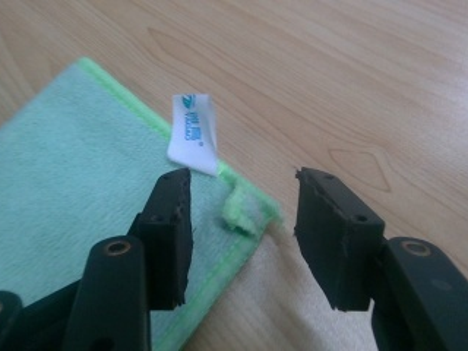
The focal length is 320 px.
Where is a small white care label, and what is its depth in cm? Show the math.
Position in the image: (193, 148)
Edge pixels: (193, 94), (193, 168)
Apparent span = 168 - 94 = 74 px
Real span ≈ 3.5 cm
Depth = focal length · real span / apparent span = 320 · 3.5 / 74 = 15.1 cm
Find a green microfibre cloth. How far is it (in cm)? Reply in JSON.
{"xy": [44, 193], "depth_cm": 14.3}
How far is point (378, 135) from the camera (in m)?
0.149
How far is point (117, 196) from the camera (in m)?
0.141
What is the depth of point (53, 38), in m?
0.188
